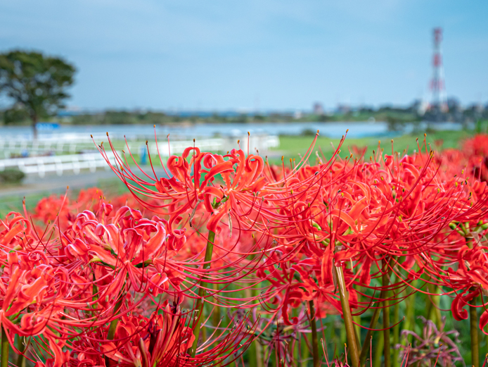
- How much distance lies between the green flower stem @ <200, 301> and the red spider lily @ <200, 185>, point to point?
- 12.1 cm
- How far does the camera sit from the red spider lily @ <200, 185>?
- 69.3 cm
